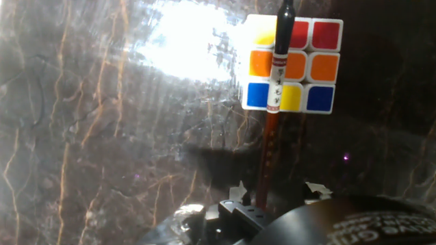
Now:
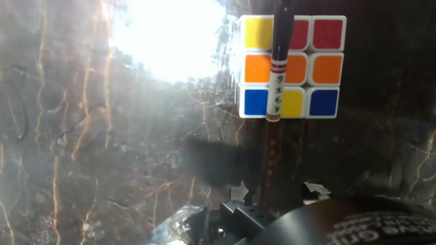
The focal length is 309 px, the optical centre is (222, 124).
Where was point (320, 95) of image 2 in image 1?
[317, 91]
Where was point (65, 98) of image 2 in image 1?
[80, 88]
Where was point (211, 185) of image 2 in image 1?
[212, 180]
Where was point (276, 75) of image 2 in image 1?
[277, 68]
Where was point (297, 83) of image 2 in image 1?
[296, 79]
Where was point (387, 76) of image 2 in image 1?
[381, 84]
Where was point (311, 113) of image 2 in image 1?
[308, 108]
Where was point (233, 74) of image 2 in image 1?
[237, 74]
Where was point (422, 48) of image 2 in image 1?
[415, 59]
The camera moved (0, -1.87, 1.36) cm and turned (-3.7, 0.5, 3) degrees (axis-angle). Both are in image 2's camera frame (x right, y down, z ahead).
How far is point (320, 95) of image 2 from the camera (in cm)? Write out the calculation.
In image 1: (317, 91)
Lens distortion: small
With the camera's turn undone = (317, 91) rotated by (3.7, -0.5, -3) degrees = (313, 66)
Parallax in y = 66 - 95 = -29 px
Pixels from centre = 66 - 124 = -58 px
Depth = (focal length × move down - pixels from centre × move ahead) / parallax = (309 × (-1.87) - (-58) × 1.36) / (-29) = (-577.83 - (-78.88)) / (-29) = -498.95 / (-29) = 17.2 cm
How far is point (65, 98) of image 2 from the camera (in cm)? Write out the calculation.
In image 1: (80, 88)
Lens distortion: small
With the camera's turn undone = (80, 88) rotated by (3.7, -0.5, -3) degrees = (73, 75)
Parallax in y = 75 - 98 = -23 px
Pixels from centre = 75 - 124 = -49 px
Depth = (focal length × move down - pixels from centre × move ahead) / parallax = (309 × (-1.87) - (-49) × 1.36) / (-23) = (-577.83 - (-66.64)) / (-23) = -511.19 / (-23) = 22.2 cm
